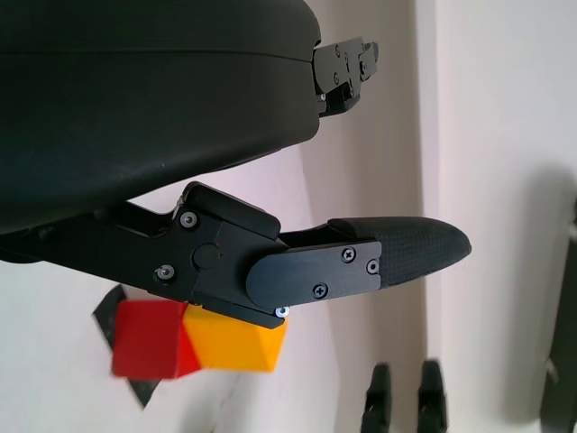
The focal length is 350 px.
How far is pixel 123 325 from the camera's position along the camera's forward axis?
0.21 meters

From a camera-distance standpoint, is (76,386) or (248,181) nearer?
(76,386)

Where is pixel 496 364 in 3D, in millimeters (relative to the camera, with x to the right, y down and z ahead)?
(408, 297, 687)

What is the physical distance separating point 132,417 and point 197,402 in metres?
0.07

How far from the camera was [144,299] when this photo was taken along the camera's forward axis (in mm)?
229

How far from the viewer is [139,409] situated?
0.721 feet

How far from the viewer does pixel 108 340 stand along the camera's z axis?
0.20m

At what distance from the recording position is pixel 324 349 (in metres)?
0.66

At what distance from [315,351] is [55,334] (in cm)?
48.6

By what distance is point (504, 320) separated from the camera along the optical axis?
25.22 inches

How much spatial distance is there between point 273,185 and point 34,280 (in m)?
0.33

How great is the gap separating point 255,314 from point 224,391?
267 mm

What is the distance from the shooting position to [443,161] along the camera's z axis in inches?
21.52

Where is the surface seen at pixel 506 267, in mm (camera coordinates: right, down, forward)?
(371, 92, 598)

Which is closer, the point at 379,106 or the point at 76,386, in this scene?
the point at 76,386

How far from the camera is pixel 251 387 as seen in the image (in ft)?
1.20

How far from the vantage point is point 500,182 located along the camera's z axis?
1.784ft

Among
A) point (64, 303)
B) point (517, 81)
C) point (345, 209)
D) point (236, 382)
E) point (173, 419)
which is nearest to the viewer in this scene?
point (64, 303)

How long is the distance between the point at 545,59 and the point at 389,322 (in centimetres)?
48.8

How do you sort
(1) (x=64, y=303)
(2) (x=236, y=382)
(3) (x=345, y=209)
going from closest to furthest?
(1) (x=64, y=303) < (2) (x=236, y=382) < (3) (x=345, y=209)

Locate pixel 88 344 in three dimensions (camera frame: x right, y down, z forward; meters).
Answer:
(-0.107, 0.070, 0.189)

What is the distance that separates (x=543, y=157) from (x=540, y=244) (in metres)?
0.15

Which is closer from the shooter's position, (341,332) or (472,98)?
(472,98)
